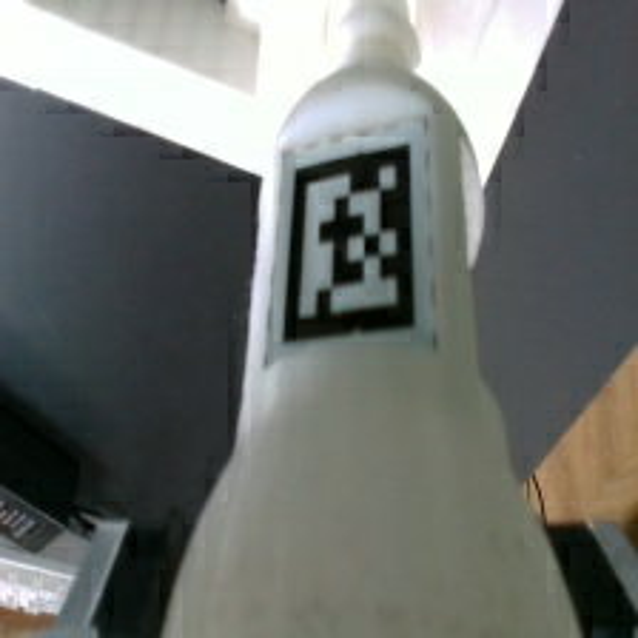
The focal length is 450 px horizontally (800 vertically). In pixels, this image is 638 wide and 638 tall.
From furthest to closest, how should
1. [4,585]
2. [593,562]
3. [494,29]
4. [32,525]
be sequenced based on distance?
[4,585] > [32,525] > [494,29] > [593,562]

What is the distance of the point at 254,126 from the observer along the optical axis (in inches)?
6.94

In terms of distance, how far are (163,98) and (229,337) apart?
0.414 feet

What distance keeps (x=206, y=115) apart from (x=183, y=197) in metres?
0.066

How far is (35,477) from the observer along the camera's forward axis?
334mm

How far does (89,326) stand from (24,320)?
0.041m

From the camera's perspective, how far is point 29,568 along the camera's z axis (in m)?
0.376

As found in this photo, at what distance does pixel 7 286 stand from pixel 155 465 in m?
0.134

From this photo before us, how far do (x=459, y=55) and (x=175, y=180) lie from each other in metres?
0.140

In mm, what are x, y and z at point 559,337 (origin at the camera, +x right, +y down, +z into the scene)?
(143, 8, 274)

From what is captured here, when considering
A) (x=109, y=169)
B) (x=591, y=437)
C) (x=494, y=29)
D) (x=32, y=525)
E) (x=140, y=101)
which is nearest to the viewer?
(x=494, y=29)

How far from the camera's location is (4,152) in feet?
0.726

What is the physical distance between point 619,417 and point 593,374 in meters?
1.940

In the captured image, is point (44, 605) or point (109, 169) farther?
point (44, 605)

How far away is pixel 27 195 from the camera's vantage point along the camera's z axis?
23.4 centimetres

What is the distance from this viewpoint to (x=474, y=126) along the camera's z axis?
16.8 cm

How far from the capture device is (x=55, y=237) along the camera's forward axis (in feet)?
0.812

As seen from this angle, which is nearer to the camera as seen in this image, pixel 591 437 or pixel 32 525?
pixel 32 525

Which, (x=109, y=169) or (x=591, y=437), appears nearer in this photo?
(x=109, y=169)

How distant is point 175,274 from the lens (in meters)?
0.259

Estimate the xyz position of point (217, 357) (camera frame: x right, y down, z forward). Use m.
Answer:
(-0.069, 0.016, 0.294)

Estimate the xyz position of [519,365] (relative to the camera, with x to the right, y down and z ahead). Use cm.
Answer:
(12.5, 1.9, 28.8)

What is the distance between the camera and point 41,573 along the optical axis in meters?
0.380
